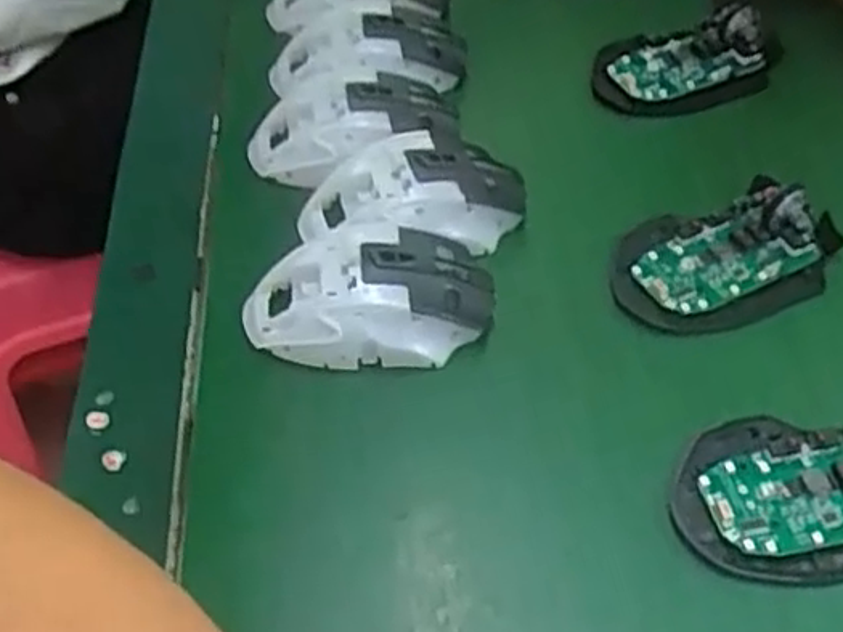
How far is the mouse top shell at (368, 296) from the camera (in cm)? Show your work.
Opposite edges: (242, 306), (495, 306)
Physical size ≈ 12.1 cm
Apparent size = 495 - 242 = 253 px
Focal length ≈ 1000 px
Depth = focal length · physical size / apparent size = 1000 · 12.1 / 253 = 47.8 cm
